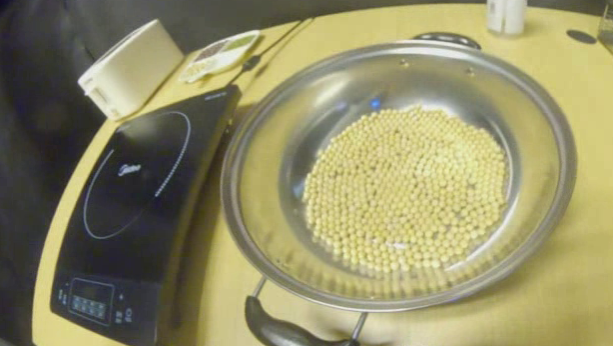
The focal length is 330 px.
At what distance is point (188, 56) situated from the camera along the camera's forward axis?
74.4cm

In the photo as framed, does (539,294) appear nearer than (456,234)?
Yes

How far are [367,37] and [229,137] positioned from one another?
0.293 meters

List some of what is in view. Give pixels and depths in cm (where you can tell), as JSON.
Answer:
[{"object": "wide steel pot", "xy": [271, 147], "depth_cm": 32.6}, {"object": "black induction cooktop", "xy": [138, 202], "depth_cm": 33.9}, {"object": "divided snack dish", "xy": [219, 54], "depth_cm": 62.6}, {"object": "white toaster", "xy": [130, 66]}]

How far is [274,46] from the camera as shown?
1.942ft

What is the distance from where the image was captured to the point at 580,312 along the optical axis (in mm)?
150

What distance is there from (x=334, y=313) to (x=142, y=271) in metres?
0.194

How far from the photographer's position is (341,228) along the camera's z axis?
27.5 centimetres

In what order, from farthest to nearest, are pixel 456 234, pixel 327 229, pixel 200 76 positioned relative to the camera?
1. pixel 200 76
2. pixel 327 229
3. pixel 456 234

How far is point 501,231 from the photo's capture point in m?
0.207

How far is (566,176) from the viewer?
0.155 m

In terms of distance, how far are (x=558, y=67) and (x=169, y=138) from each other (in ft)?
1.736

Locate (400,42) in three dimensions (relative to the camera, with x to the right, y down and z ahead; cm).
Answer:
(8.7, -16.1, 31.0)

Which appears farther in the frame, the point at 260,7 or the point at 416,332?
the point at 260,7

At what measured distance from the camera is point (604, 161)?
0.719 feet

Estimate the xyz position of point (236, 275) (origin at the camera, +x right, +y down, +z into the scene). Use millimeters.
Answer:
(-72, 104, 289)

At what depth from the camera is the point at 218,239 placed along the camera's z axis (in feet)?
1.069

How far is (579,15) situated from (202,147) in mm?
736
